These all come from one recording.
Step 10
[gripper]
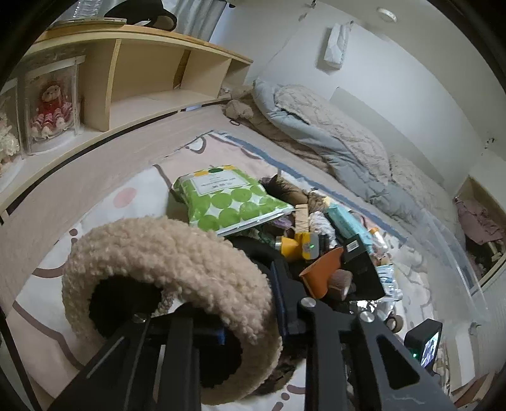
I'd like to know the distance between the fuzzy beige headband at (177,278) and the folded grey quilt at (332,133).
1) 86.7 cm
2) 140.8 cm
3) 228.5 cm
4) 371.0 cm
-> 1
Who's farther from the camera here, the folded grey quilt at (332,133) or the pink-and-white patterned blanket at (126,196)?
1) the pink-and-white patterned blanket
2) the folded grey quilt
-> 2
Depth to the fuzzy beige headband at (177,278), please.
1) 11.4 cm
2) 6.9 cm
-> 2
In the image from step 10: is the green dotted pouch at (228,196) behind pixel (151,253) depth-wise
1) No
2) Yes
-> 2
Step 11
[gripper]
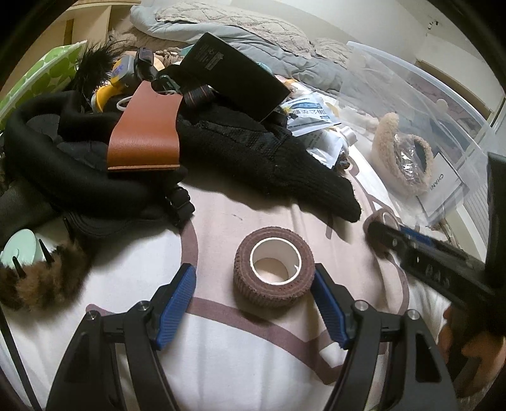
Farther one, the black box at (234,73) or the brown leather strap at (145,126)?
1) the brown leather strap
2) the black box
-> 2
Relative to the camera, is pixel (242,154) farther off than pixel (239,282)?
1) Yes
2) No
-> 1
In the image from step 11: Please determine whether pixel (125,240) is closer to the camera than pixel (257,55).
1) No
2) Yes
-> 2
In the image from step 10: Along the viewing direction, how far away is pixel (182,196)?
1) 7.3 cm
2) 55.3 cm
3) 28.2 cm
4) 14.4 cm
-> 3
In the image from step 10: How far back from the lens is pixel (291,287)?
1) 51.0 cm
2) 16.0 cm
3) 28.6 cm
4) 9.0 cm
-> 4
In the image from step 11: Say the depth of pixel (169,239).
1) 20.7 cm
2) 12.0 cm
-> 2
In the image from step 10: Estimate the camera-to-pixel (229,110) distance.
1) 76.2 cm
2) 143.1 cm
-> 1
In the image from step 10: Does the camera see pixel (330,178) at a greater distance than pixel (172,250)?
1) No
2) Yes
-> 2
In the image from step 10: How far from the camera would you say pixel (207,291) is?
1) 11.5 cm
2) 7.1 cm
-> 2
